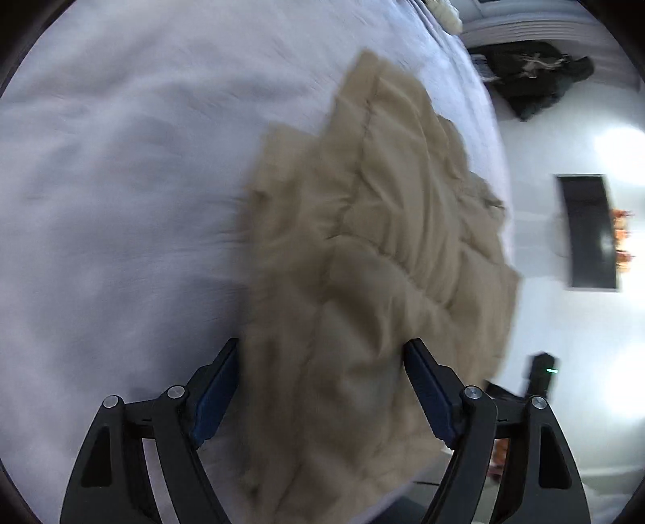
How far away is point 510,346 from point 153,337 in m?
1.438

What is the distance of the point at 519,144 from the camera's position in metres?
1.169

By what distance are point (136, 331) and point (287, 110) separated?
0.144m

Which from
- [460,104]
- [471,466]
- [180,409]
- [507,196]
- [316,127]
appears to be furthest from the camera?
[507,196]

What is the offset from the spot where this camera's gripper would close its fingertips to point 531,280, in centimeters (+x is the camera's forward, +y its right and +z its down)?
(89.0, 113.6, -1.4)

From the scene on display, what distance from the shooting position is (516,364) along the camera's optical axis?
95.2cm

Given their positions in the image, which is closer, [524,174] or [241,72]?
[241,72]

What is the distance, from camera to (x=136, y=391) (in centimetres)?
8.7

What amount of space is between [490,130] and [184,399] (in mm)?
1017

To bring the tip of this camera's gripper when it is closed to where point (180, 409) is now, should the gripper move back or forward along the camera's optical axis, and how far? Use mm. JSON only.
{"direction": "back", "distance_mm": 65}

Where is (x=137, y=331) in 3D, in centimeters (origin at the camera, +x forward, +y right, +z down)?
(9.0, -8.6, 2.5)

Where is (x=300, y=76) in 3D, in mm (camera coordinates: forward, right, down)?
(124, -15, -131)

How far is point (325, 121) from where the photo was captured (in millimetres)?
138

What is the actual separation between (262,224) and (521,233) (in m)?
1.665

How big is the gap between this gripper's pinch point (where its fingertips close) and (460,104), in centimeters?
57.5

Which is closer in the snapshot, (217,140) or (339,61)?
(217,140)

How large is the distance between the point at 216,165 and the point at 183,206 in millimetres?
25

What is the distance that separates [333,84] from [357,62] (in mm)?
51

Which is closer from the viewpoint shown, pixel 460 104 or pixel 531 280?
pixel 460 104

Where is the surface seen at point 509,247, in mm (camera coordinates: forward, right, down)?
(601, 560, -87)

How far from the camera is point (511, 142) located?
121.7 centimetres

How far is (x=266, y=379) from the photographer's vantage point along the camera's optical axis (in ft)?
0.370

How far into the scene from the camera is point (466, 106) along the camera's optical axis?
1.423 feet

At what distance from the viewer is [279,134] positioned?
0.123m

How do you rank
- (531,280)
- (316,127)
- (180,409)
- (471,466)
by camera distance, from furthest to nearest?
1. (531,280)
2. (316,127)
3. (180,409)
4. (471,466)

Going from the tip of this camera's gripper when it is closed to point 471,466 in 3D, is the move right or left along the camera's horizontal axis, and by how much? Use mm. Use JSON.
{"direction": "right", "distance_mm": 38}

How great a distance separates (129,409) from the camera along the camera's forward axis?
0.060 metres
